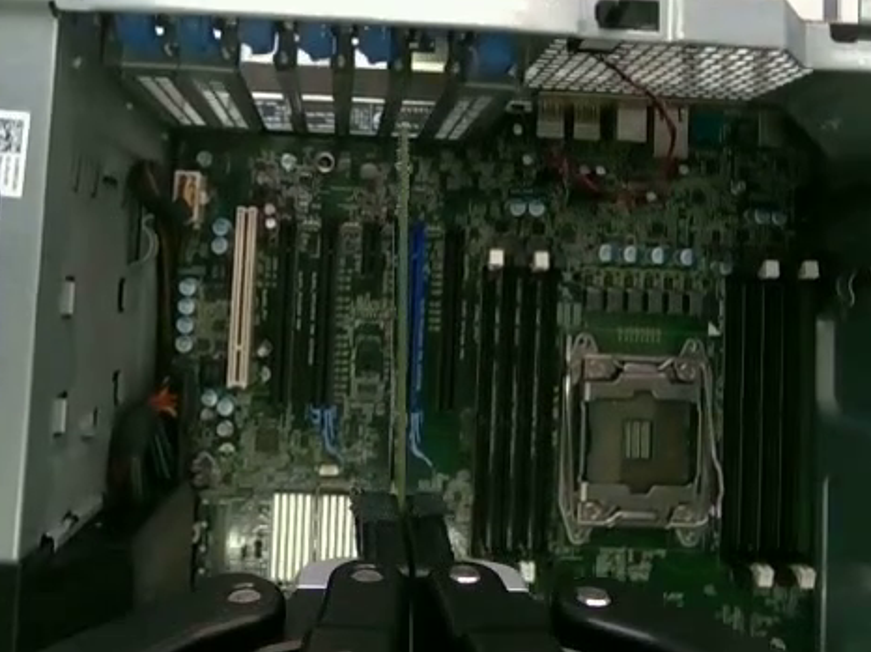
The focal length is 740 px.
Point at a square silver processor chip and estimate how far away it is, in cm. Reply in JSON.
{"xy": [636, 449], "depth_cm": 36.1}
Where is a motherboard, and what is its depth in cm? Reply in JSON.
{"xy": [561, 303], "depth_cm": 36.6}
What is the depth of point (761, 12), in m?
0.224
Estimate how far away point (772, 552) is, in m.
0.359
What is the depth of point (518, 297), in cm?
36.4
